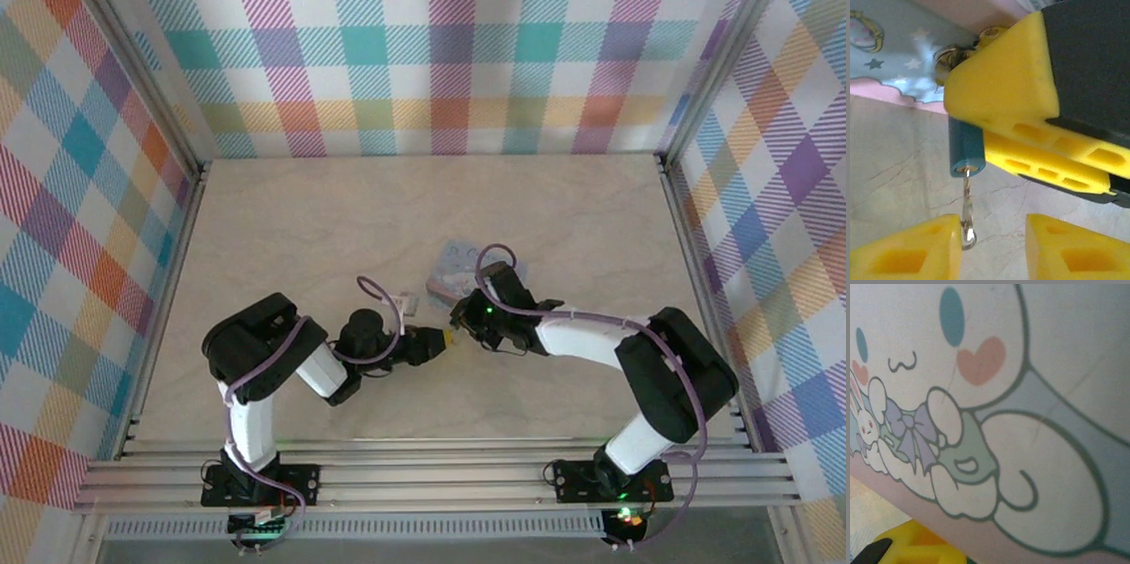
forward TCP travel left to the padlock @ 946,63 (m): 0.047
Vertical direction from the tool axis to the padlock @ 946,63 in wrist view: up
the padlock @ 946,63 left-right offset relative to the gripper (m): left by 0.018
